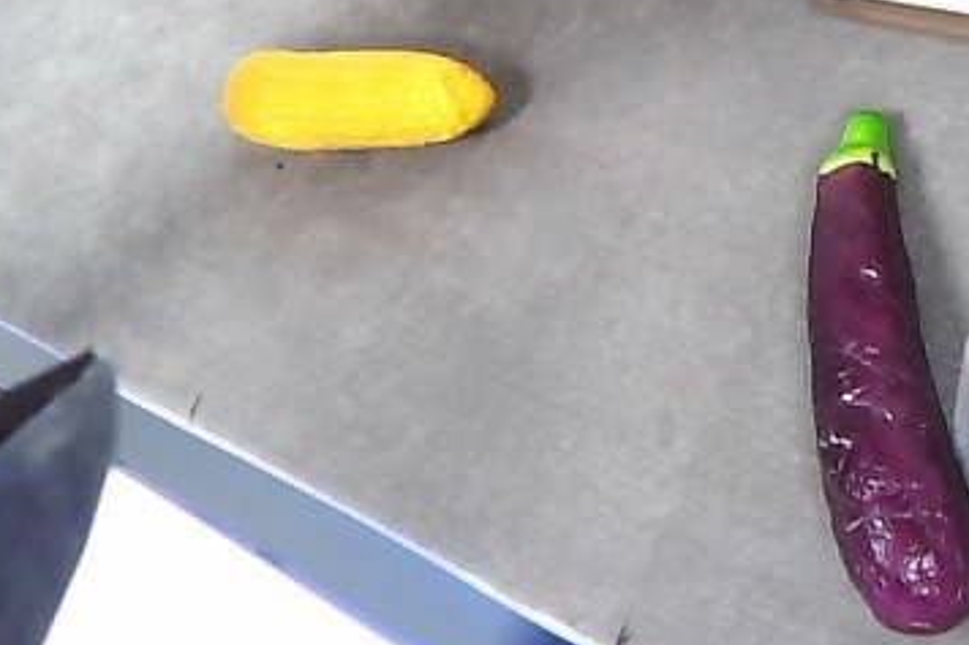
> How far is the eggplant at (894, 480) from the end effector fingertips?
About 25.1 centimetres.
